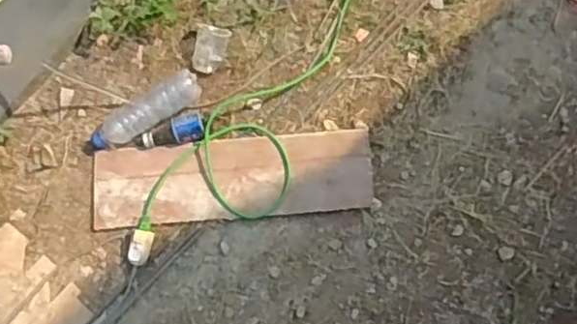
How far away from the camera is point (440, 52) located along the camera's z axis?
53.45 inches

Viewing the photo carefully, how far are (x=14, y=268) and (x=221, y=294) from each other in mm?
402

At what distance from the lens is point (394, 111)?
1.350 m

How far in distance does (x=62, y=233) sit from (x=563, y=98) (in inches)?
40.48

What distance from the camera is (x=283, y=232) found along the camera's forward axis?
1304mm

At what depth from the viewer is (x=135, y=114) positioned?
1304 mm

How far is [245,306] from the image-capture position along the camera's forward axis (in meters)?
1.287

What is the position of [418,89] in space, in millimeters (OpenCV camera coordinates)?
(260, -145, 1354)

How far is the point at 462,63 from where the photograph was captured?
1.360m

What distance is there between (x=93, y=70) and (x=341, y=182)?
54.4 centimetres

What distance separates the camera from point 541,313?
1.288m

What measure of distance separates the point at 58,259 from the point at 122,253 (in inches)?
4.94

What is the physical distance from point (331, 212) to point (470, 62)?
417 mm

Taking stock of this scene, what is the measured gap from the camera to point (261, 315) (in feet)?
4.210

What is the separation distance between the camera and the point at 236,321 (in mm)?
1283

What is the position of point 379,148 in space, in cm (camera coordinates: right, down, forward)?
(17.9, -2.7, 134.0)

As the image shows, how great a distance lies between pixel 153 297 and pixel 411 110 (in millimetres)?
619

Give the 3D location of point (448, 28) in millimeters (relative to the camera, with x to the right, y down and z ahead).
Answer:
(323, -270, 1361)
